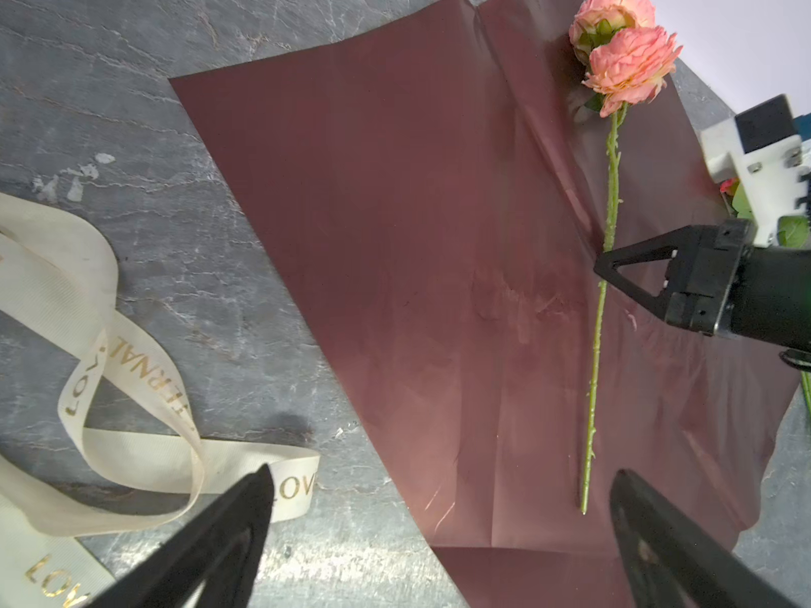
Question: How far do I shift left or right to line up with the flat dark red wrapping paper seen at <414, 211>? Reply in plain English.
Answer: Measured sideways from the fingers, the position of the flat dark red wrapping paper seen at <414, 211> is 1.0 centimetres left.

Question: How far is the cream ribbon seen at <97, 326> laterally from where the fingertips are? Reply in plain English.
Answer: The left-right offset of the cream ribbon seen at <97, 326> with respect to the end effector is 16.4 centimetres left.

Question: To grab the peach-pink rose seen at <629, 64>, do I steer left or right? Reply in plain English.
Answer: From the hand's current position, the peach-pink rose seen at <629, 64> is to the right.

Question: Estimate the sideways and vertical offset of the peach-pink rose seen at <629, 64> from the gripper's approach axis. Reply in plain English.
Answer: The sideways and vertical offset from the gripper's axis to the peach-pink rose seen at <629, 64> is 17.1 centimetres right and 12.4 centimetres up.

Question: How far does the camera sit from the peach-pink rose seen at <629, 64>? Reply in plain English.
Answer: Measured from the camera, the peach-pink rose seen at <629, 64> is 28.8 centimetres away.

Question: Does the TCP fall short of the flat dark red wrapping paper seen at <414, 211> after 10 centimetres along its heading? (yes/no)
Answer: Yes.

